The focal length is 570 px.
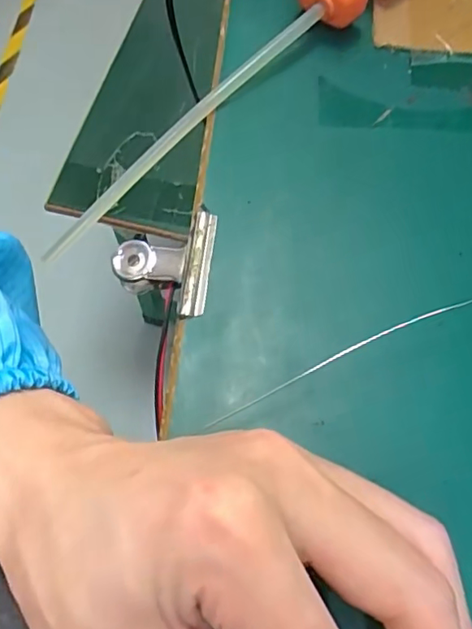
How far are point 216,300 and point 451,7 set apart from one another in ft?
0.71

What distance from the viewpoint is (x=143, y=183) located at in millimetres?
655

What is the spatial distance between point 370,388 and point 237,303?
6.5 centimetres

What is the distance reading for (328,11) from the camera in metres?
0.28

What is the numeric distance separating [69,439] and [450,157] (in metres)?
0.21

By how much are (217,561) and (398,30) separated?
0.28 meters

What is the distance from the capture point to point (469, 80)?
29.1cm

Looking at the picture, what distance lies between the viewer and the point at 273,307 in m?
0.24

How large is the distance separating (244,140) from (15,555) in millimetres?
206

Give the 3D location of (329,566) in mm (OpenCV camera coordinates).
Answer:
(23, 62, 143)

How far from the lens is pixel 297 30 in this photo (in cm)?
28.9

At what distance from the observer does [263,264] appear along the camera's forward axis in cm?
25.1

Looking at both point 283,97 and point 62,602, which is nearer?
point 62,602

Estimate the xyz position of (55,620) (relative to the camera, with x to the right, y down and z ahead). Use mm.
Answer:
(-46, 78, 147)

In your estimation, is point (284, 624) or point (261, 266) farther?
point (261, 266)

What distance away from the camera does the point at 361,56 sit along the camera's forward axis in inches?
11.74

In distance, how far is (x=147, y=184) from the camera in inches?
25.93

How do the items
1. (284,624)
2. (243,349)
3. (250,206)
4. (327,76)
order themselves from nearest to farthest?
(284,624) < (243,349) < (250,206) < (327,76)

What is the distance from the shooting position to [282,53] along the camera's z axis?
0.943 feet

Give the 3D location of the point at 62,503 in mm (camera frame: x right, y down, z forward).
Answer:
(-48, 52, 158)

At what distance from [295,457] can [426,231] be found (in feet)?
0.48

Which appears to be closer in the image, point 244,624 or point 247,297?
point 244,624

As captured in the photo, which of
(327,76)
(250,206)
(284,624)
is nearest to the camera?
(284,624)
